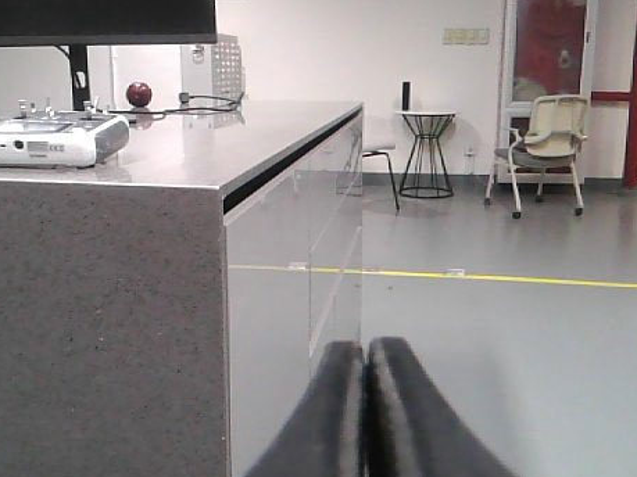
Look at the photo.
camera to pixel [465, 262] distance pls
In feet, please.
Answer:
~13.3 feet
distance from pixel [347, 383] to pixel [465, 262] (feet)?
Answer:
~13.3 feet
From this vantage point, how far off is pixel [636, 276] (feet)?
Answer:
~12.4 feet
Depth estimate for pixel [43, 142], please. In feet, please.
Answer:
~2.9 feet
